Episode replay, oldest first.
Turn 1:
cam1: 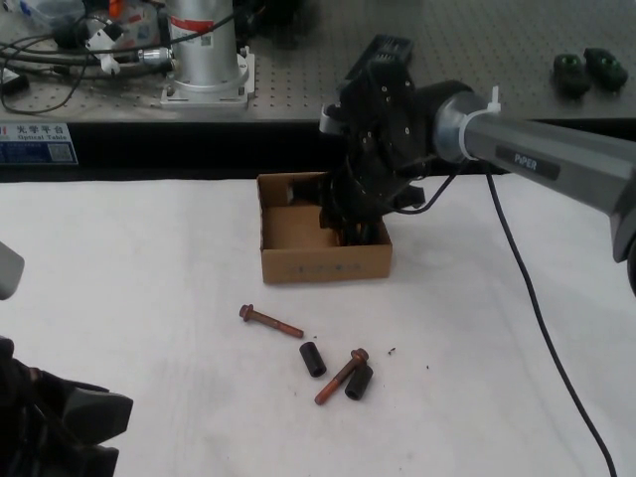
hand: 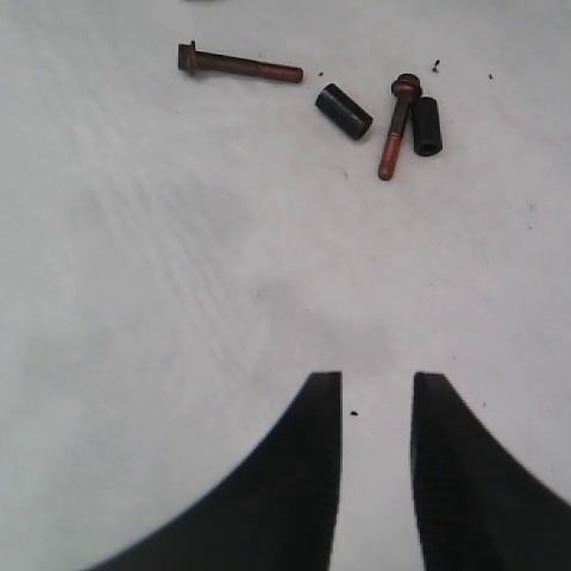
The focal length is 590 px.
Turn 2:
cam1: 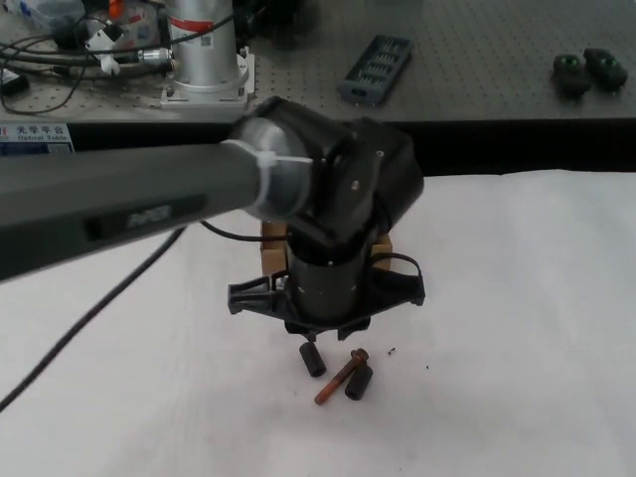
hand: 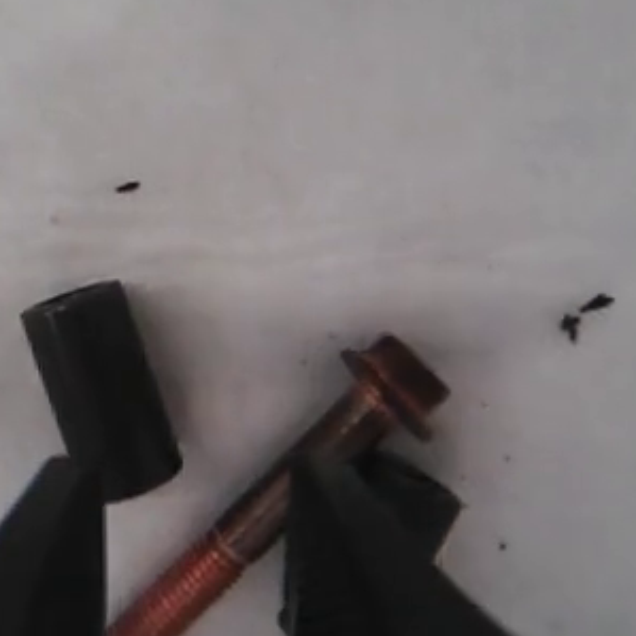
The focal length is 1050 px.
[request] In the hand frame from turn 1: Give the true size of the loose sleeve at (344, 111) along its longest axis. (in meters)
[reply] 0.037 metres.
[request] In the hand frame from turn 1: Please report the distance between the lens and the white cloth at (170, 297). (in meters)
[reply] 0.310 metres.
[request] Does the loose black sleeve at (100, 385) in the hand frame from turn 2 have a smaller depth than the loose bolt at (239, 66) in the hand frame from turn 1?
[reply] Yes.
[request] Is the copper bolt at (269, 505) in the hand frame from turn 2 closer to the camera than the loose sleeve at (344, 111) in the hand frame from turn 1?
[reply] Yes.
